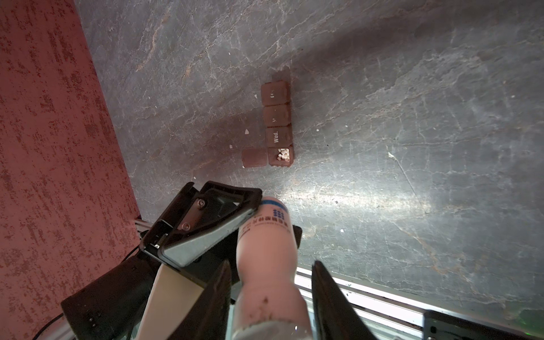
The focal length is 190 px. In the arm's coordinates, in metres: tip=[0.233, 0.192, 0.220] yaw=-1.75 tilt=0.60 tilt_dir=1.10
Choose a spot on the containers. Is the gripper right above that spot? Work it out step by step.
Containers: pixel (276, 117)
Where the gripper would land: (266, 274)
Gap right in the picture ~ -0.101 m (measured parallel to the ground, though from here the point appears right of the landing spot)
Gap up in the picture ~ 0.055 m
Picture right, in the arm's axes = (cos(yaw), sin(yaw)) = (cos(-1.75), sin(-1.75)) = (-0.178, -0.984)
Picture up, in the arm's axes = (-sin(yaw), cos(yaw)) = (0.984, -0.178)
Move = gap right * picture right + gap up * picture up = -0.101 * (-0.178, -0.984) + 0.055 * (0.984, -0.178) = (0.072, 0.090) m
Goal = tip + move = (0.233, 0.192) + (0.072, 0.090) = (0.305, 0.282) m
Distance to move = sqrt(0.072**2 + 0.090**2) = 0.115 m
Lined up (within 0.02 m)? 0.115 >= 0.02, so no
